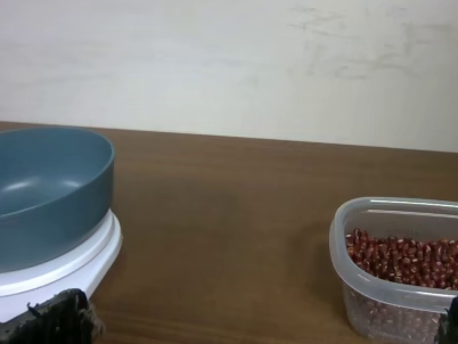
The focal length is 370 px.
From the tips of the fingers, how far is it to the bowl seen at (x=13, y=199)?
380 millimeters
Sideways distance, fingertips to the red-brown beans seen at (x=424, y=261)?
127 millimeters right
Does the scale seen at (x=35, y=273) lie left or right of the jaws?
left
Project the fingertip-to-red-brown beans seen at (x=424, y=261) vector onto the approach axis: how long is it?
180 millimeters
gripper pushed 80 millimeters where it points... still short of the scale seen at (x=35, y=273)? Reply YES or NO.
YES
